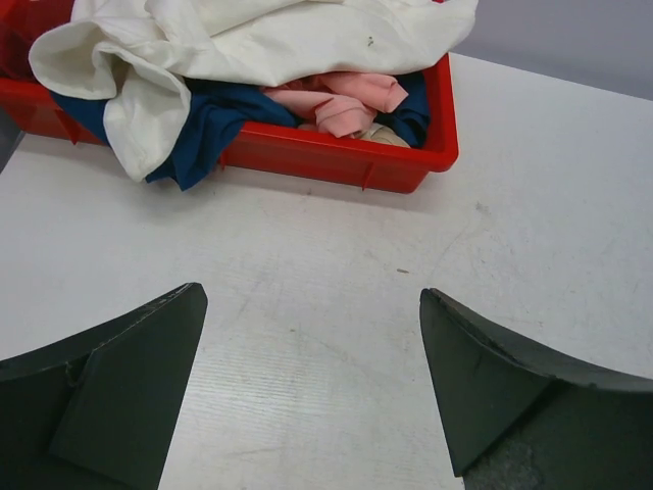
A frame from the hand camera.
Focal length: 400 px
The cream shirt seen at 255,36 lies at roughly thirty-four centimetres from the camera.
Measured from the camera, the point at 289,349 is thirty-four centimetres away.
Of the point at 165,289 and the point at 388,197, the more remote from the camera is the point at 388,197.
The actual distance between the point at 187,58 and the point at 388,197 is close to twenty-three centimetres.
